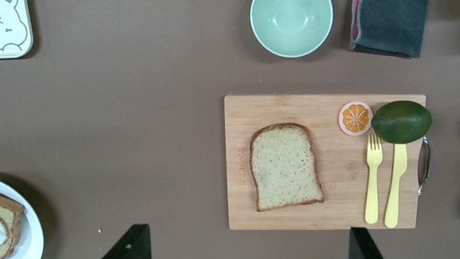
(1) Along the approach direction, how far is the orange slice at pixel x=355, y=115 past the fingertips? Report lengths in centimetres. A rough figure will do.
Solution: approx. 39 centimetres
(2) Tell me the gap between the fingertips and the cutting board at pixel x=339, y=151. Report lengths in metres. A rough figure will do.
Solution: approx. 0.42 metres
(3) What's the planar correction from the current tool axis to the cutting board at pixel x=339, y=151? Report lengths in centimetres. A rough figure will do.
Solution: 12 centimetres right; 5 centimetres down
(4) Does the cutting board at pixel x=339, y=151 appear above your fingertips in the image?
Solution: yes
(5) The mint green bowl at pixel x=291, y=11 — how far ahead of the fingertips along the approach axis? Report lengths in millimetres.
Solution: approx. 385 millimetres
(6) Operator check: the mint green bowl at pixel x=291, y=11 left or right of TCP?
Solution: right
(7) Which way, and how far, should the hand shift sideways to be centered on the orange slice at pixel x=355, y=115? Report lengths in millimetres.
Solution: 145 millimetres right
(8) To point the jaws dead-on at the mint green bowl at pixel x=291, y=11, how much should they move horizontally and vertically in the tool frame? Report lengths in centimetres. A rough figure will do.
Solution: 4 centimetres right; 17 centimetres up
